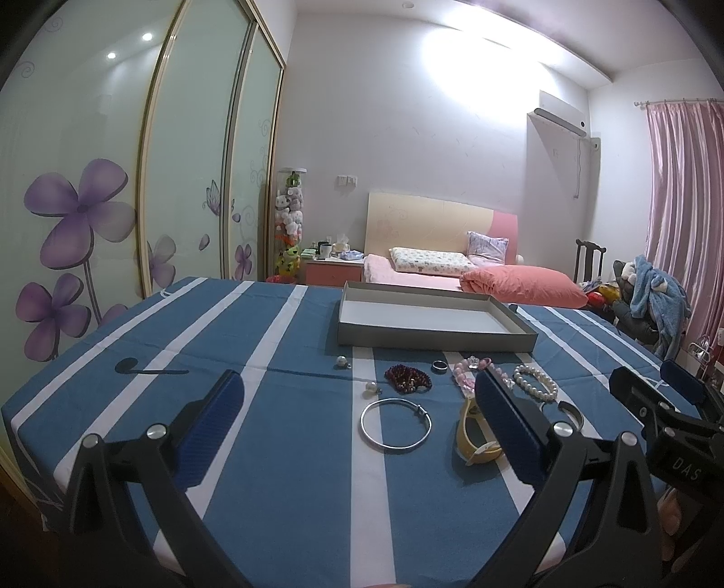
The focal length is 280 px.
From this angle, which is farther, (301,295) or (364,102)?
(364,102)

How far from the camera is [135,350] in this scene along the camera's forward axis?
0.29 m

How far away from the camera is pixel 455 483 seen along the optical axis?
0.18m

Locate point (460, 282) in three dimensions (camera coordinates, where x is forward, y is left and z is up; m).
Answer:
(1.805, -0.676, 0.089)

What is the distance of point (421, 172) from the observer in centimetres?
226.8

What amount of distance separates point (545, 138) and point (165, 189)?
10.788 ft

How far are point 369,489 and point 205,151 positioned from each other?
5.083 feet

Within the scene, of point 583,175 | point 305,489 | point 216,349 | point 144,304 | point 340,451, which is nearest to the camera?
point 305,489

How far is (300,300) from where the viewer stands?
54.0 centimetres

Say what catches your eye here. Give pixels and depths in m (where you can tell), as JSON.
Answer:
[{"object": "shallow grey tray", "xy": [434, 337], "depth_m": 0.383}, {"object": "dark red bead bracelet", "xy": [407, 379]}, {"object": "yellow watch", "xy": [475, 436]}, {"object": "blue striped tablecloth", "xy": [281, 452], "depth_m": 0.200}, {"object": "thin silver bangle", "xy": [396, 424]}]

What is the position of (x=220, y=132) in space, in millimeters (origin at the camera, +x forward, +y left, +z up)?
(1233, 801, 921)

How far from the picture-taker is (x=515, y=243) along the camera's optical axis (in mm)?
2380

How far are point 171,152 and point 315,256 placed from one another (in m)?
1.43

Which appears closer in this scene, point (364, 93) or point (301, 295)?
point (301, 295)

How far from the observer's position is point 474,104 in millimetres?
2046

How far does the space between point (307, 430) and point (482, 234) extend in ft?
8.25

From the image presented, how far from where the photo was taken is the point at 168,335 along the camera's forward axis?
0.34 m

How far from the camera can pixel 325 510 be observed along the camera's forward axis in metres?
0.15
